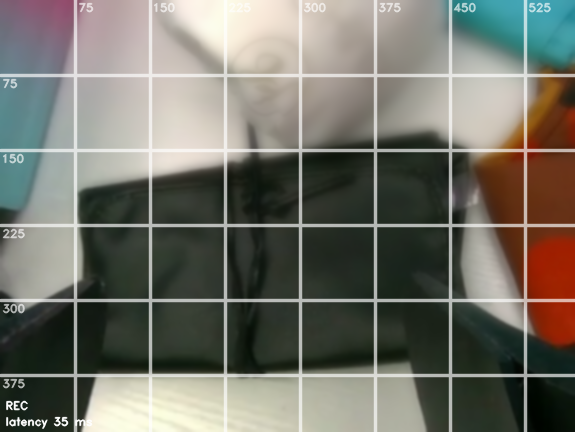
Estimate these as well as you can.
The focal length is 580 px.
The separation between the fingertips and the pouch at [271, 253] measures 7.0 inches.
